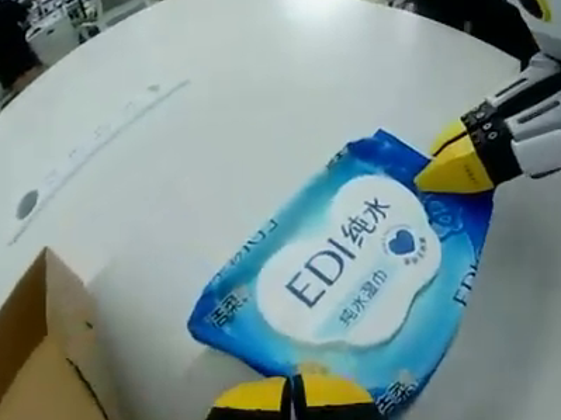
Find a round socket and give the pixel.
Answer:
(28, 204)

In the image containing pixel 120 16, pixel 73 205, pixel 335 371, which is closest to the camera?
pixel 335 371

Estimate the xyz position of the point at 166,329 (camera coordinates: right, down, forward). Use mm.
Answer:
(-74, 75, 170)

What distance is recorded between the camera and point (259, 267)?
0.148 metres

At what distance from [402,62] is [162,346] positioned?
399 millimetres

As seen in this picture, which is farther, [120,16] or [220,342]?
[120,16]

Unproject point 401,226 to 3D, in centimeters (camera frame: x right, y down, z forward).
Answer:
(6.7, 0.8, 15.4)

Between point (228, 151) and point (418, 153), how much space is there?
0.508 feet

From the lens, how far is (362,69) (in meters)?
0.318

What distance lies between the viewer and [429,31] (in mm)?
403

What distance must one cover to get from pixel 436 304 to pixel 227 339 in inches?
4.16

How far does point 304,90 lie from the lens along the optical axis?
0.297m

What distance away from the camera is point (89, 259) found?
0.676 feet

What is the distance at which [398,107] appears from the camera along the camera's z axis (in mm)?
272

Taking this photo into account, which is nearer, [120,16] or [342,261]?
[342,261]

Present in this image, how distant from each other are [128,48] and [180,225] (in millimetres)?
484

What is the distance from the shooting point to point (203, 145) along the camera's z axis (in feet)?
0.858

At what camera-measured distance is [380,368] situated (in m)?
0.115

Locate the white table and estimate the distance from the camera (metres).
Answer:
(198, 92), 0.318 metres
